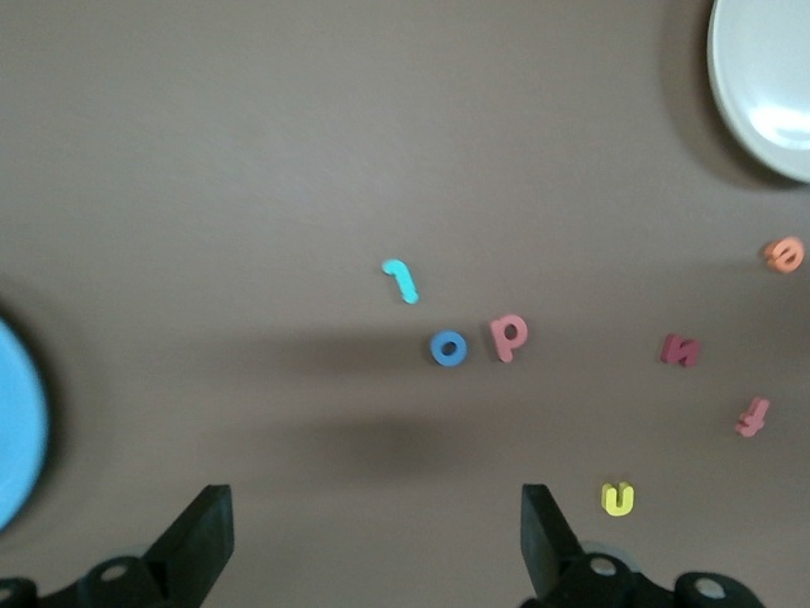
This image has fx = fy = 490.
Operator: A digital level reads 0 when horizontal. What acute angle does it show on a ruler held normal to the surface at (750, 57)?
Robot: 85°
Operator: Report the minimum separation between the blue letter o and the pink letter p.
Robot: 20 millimeters
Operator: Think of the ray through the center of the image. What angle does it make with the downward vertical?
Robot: 9°
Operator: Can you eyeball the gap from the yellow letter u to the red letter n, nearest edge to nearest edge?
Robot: 100 millimeters
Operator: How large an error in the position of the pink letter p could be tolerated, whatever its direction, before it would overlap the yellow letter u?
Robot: 132 millimeters
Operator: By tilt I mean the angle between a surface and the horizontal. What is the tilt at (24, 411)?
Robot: 29°
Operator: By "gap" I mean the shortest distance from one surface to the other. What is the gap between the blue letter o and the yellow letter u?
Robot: 157 millimeters
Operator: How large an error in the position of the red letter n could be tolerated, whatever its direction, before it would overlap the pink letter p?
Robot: 111 millimeters
